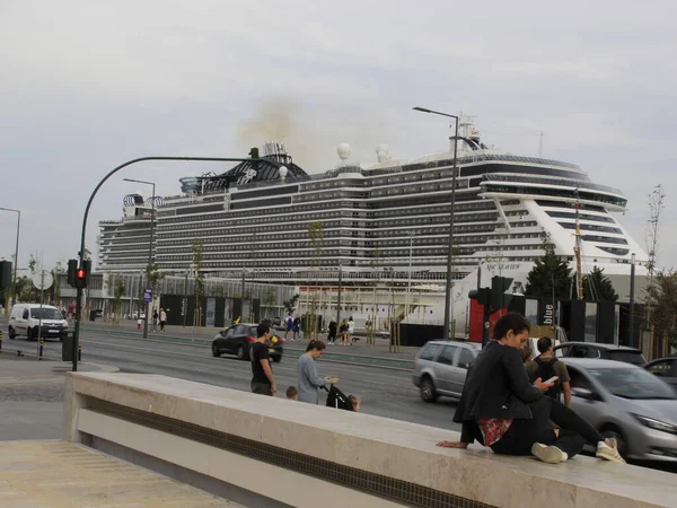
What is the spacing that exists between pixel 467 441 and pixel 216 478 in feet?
8.32

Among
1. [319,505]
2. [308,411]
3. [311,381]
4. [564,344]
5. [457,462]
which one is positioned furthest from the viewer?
[564,344]

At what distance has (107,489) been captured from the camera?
731 centimetres

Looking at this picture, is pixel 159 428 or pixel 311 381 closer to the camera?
pixel 159 428

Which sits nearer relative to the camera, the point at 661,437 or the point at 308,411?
the point at 308,411

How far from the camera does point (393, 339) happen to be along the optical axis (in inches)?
1999

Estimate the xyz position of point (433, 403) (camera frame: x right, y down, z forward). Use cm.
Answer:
(205, 321, 1988)

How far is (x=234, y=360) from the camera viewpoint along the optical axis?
1302 inches

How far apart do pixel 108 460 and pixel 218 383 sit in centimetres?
1339

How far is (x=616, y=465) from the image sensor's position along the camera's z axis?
16.6 feet

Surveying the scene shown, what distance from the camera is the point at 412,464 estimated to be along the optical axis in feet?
17.1

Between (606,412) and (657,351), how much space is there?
26342 mm

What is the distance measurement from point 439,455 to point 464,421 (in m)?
0.49

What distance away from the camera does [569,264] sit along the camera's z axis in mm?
76812

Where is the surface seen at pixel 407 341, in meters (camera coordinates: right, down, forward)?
(4.18, 5.27, 55.75)

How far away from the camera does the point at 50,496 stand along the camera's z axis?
274 inches

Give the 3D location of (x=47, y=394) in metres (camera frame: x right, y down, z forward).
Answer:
(-5.42, 2.62, 17.27)

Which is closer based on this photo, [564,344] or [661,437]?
[661,437]

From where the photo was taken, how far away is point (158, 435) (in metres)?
8.09

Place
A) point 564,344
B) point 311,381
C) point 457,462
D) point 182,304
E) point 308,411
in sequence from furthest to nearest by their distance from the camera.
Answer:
1. point 182,304
2. point 564,344
3. point 311,381
4. point 308,411
5. point 457,462

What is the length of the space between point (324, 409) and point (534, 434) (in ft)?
8.69

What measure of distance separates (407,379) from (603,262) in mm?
55851

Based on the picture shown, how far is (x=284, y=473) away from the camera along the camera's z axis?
639 centimetres
